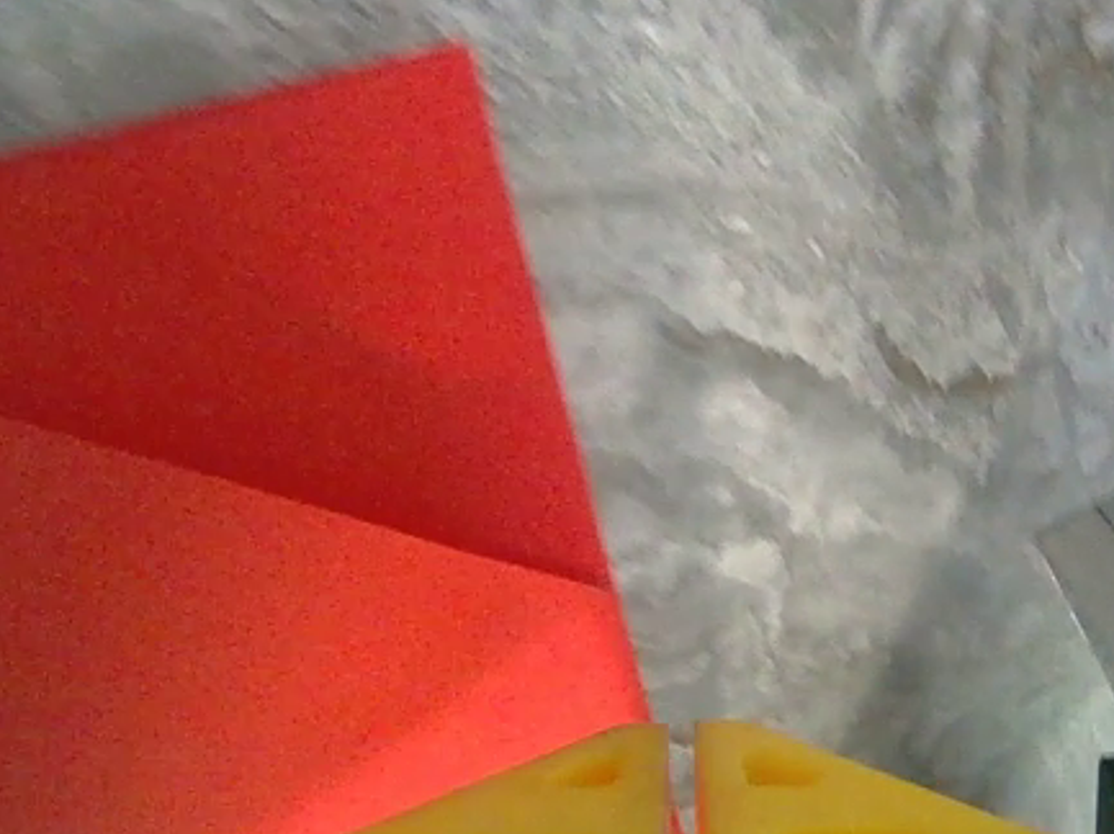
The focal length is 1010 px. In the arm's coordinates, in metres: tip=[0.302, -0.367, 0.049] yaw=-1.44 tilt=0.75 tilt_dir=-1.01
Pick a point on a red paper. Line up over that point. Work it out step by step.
Red paper: at (217, 567)
Where the gripper would land: (500, 667)
Offset right in the picture ≈ -0.030 m
Offset up in the picture ≈ 0.019 m
Picture right, in the arm's axes = (cos(yaw), sin(yaw)) = (cos(-1.44), sin(-1.44)) = (0.130, -0.991)
Picture up, in the arm's axes = (-sin(yaw), cos(yaw)) = (0.991, 0.130)
Move = offset right · picture right + offset up · picture up = -0.030 · (0.130, -0.991) + 0.019 · (0.991, 0.130) = (0.015, 0.032) m
Target = tip + move = (0.302, -0.367) + (0.015, 0.032) = (0.317, -0.335) m
Distance to move = √(0.015² + 0.032²) = 0.035 m
Lined up before the move (within 0.02 m)? 0.035 ≥ 0.02, so no
